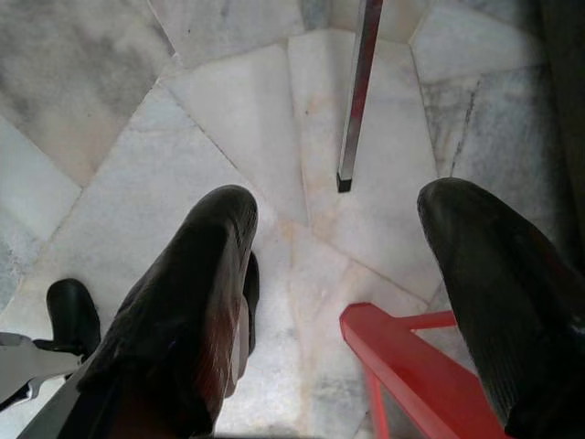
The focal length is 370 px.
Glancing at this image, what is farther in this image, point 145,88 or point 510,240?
point 145,88

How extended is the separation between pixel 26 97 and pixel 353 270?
647 millimetres

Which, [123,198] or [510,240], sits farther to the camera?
[123,198]

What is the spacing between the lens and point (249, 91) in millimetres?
656

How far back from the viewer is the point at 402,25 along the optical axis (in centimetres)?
67.8

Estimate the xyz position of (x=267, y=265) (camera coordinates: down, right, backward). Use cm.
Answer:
(9.3, -4.8, -64.9)

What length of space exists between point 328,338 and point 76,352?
1.345 ft

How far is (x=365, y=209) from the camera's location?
2.172 ft

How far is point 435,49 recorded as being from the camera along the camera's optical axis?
682 millimetres

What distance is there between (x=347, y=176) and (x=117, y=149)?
0.402 metres

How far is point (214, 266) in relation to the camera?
0.066 m

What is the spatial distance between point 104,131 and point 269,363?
0.499 m

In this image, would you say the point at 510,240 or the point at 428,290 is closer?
the point at 510,240

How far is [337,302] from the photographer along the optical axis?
2.147 ft

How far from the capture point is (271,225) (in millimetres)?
651

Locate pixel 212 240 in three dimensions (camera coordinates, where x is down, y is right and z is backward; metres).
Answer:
(0.005, -0.016, -0.071)

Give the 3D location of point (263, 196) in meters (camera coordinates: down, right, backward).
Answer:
(-0.030, -0.055, -0.652)

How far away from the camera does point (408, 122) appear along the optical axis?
0.673 metres

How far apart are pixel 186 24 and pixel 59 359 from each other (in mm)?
584

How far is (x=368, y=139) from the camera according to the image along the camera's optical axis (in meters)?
0.667

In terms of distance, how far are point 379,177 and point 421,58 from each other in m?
0.236
